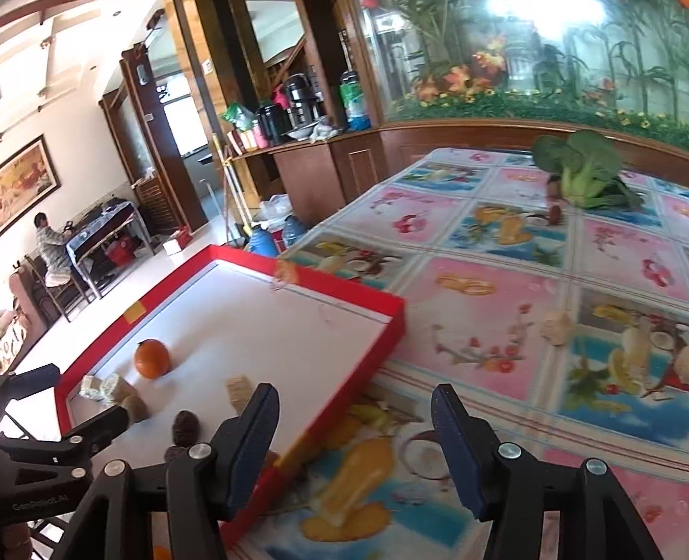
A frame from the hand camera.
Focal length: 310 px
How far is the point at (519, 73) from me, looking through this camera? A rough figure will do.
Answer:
~3 feet.
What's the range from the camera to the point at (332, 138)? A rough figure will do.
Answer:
~4 feet.
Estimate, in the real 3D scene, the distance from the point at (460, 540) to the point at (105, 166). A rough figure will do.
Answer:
~17 feet.
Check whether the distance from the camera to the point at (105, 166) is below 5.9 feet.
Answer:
No.
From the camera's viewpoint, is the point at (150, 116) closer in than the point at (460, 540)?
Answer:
No.
